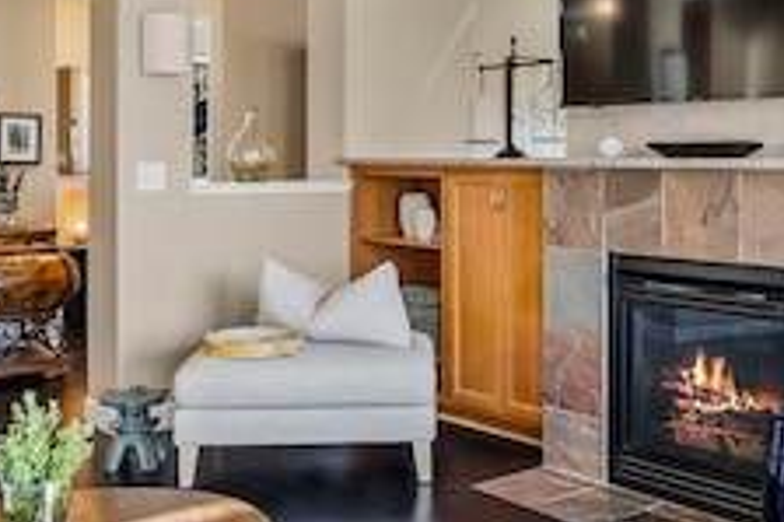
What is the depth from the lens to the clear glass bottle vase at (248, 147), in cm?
546.1
